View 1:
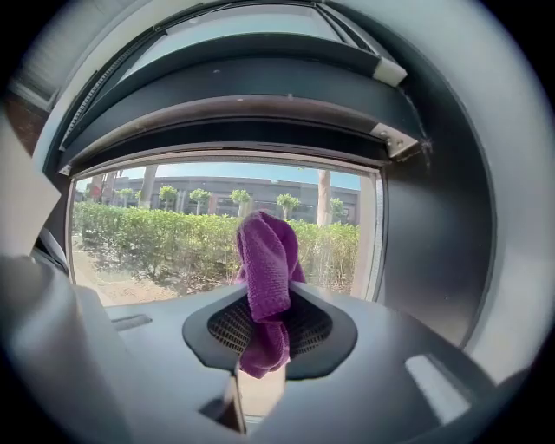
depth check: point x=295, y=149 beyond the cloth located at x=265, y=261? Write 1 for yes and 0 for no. 1
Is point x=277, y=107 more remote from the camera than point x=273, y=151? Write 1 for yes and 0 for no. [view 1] 0
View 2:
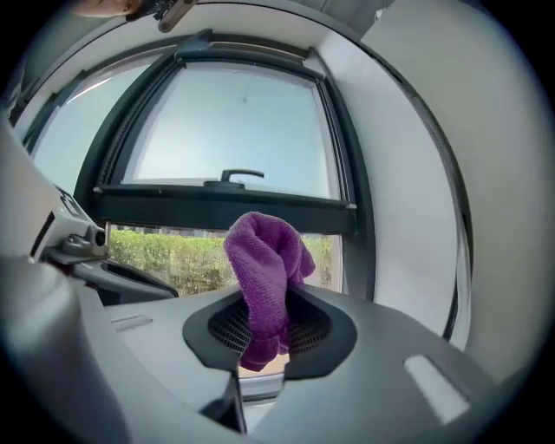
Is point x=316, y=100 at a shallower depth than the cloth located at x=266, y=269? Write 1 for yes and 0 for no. 0
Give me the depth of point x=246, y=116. Around 445 millimeters.
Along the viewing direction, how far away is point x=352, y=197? Around 418 millimeters.
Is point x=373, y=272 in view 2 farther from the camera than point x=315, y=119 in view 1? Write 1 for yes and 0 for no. 1
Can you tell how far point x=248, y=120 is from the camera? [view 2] Around 445 millimeters.
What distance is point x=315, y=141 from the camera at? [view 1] Around 131 millimeters.
